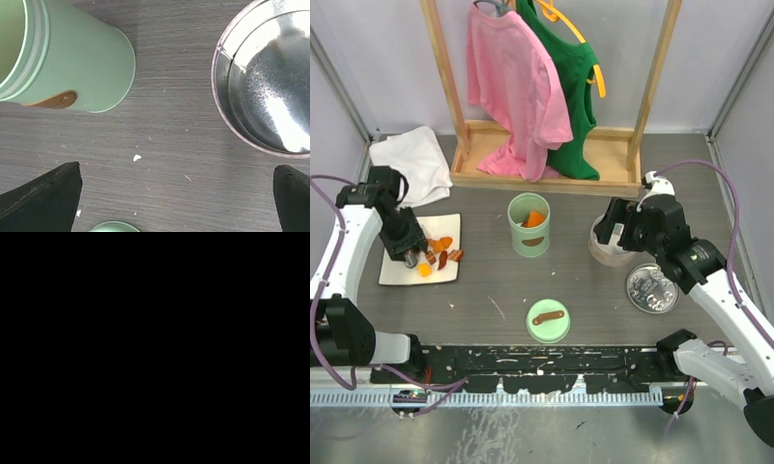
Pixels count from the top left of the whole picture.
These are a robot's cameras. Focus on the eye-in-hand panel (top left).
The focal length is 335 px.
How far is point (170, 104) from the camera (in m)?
0.365
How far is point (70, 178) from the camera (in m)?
0.135
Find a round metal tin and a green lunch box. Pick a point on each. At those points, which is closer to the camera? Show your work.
Round metal tin: pixel (303, 68), depth ~ 30.9 cm
Green lunch box: pixel (33, 43), depth ~ 24.7 cm
Comparison: 24.7 < 30.9
Closer to the camera: green lunch box
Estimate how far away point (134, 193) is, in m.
0.379
